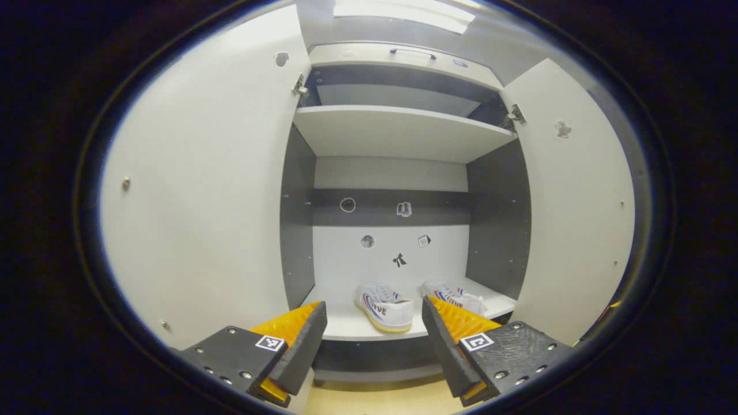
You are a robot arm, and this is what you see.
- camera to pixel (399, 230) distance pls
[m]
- Close to 0.632 metres.
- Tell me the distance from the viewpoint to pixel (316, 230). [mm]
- 613 millimetres or so.
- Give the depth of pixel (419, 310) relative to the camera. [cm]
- 37.9 centimetres, roughly.
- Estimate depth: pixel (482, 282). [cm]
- That's 49.3 centimetres.
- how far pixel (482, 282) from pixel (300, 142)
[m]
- I get 0.731 metres.
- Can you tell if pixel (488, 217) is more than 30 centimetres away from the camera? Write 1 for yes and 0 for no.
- 1
